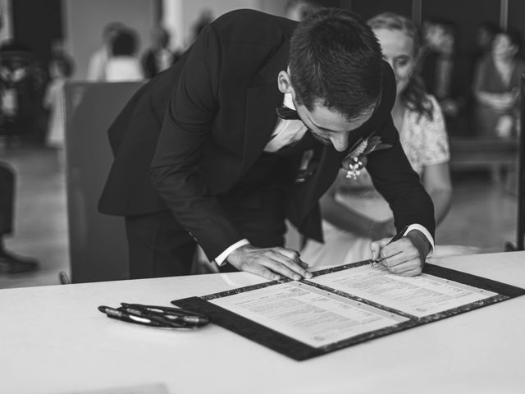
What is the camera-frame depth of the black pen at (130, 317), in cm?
116.1
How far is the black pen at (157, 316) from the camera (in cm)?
114.4
